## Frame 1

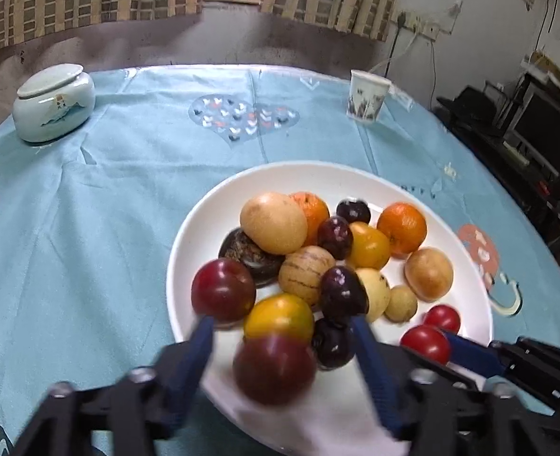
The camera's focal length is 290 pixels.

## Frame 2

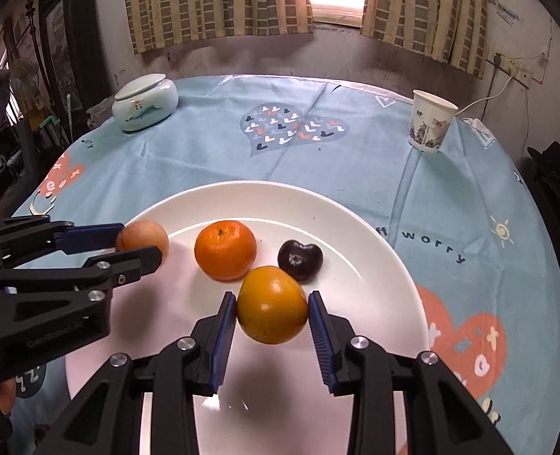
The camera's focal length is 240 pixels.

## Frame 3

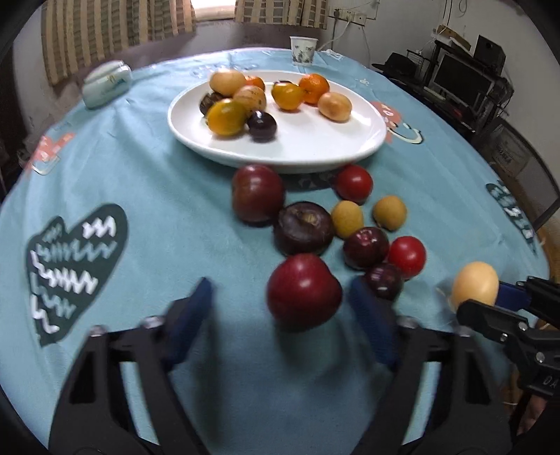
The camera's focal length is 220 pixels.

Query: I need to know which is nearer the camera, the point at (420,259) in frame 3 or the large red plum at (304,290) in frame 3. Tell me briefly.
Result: That's the large red plum at (304,290) in frame 3.
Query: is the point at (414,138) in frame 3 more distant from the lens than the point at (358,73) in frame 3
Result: No.
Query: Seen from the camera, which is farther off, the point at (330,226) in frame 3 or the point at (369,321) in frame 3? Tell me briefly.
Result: It would be the point at (330,226) in frame 3.
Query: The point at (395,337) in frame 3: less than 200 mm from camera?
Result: Yes.
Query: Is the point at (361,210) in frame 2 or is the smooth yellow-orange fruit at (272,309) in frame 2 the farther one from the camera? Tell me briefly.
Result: the point at (361,210) in frame 2
